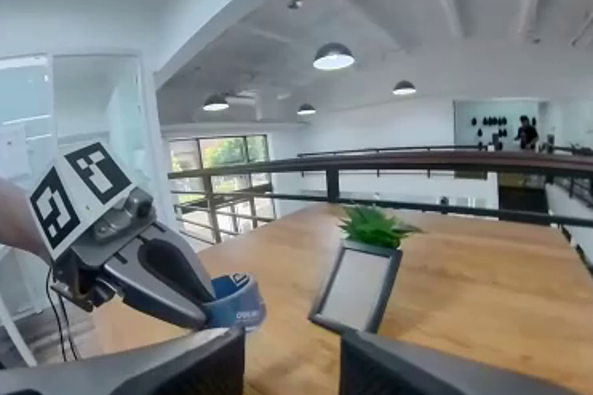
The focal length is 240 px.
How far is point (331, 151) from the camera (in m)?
6.484
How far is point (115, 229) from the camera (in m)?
0.186
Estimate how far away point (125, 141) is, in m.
2.753
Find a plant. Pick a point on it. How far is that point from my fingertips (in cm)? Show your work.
Where the fingertips would meet: pixel (275, 327), depth ≈ 10.7 cm
Plant: pixel (368, 224), depth ≈ 41.8 cm
Ahead = object depth − fingertip depth = 41.8 − 10.7 = 31.1 cm
Right of the fingertips ≈ 14.5 cm
Down from the fingertips ≈ -3.4 cm
Distance = √(ahead² + right² + down²) = √(31.1² + 14.5² + (-3.4)²) = 34.5 cm
